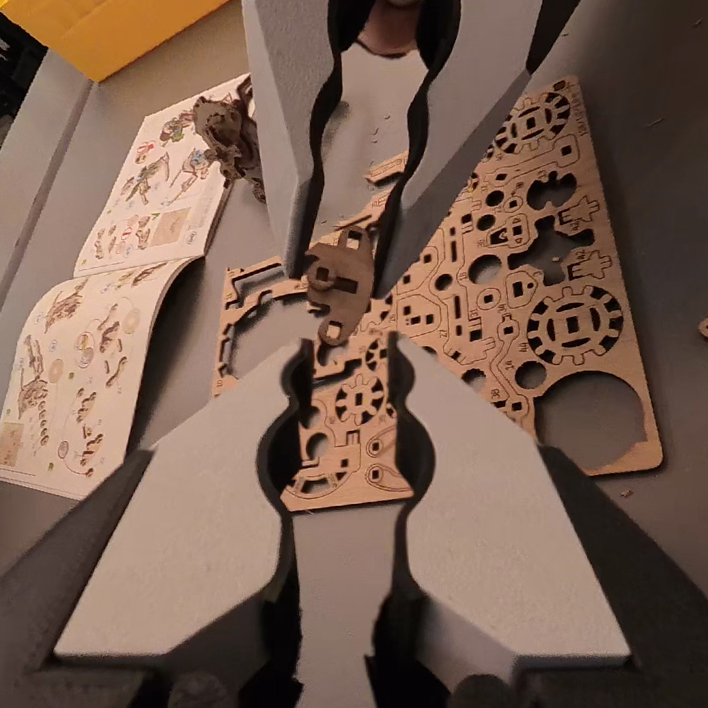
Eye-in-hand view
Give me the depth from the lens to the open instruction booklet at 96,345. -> I'd estimate 316 mm.
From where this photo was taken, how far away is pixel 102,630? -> Somewhere near 64 mm.
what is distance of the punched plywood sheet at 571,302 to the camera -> Roughly 185 mm.
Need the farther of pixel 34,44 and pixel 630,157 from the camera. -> Probably pixel 34,44.
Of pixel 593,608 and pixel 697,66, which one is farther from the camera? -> Pixel 697,66 is further.
